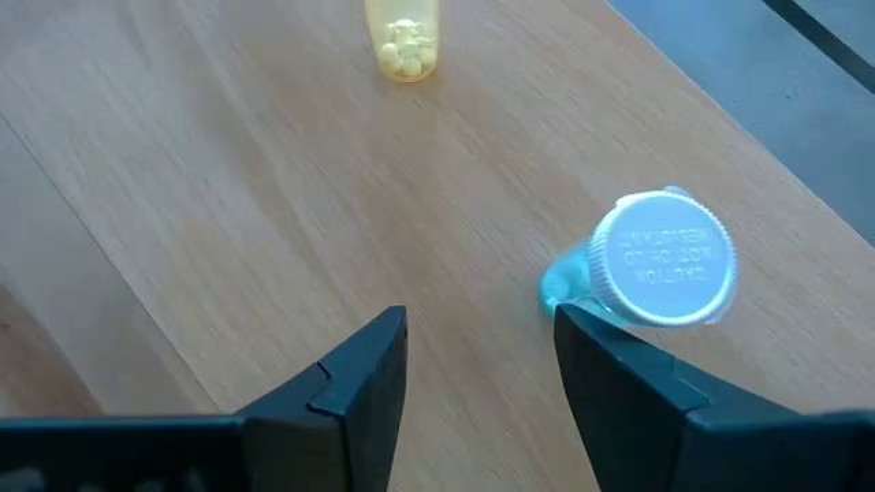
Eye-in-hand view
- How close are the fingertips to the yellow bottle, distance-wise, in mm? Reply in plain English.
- The fingertips are 108 mm from the yellow bottle.
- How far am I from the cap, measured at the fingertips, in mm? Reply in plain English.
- About 43 mm straight-line.
